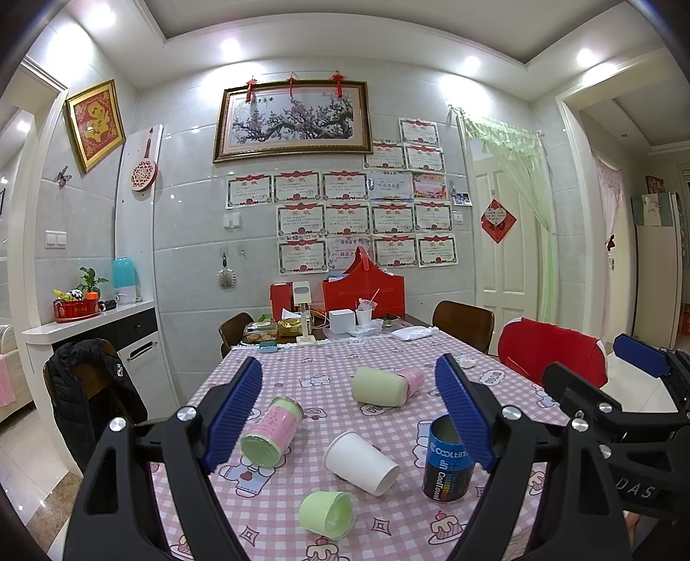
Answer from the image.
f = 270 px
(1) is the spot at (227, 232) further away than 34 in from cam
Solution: yes
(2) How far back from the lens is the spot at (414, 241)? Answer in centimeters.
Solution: It's roughly 153.8 cm from the lens.
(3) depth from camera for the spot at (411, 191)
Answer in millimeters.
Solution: About 1509 mm from the camera.
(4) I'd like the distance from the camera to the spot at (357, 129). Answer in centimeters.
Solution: Depth: 141.2 cm.
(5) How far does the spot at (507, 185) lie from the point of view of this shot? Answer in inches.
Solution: Close to 78.6 in.
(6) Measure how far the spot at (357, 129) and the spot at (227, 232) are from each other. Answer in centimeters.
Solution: That's roughly 98.7 cm.
